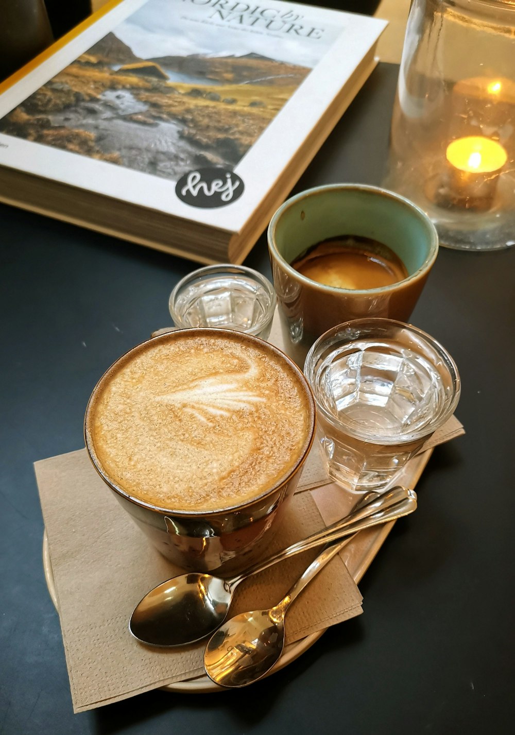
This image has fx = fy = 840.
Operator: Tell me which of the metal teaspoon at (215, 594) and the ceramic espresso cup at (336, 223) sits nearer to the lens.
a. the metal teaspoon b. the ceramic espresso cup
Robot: a.
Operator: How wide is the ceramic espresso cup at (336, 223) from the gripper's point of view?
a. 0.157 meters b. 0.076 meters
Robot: b.
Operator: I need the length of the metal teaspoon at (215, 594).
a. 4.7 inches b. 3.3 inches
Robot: a.
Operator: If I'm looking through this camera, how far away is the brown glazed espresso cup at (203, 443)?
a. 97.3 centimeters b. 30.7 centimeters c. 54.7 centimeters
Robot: b.
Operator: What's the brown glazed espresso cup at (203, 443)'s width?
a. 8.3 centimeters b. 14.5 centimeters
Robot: a.
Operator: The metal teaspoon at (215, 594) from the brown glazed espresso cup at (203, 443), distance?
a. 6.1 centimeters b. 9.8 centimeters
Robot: a.
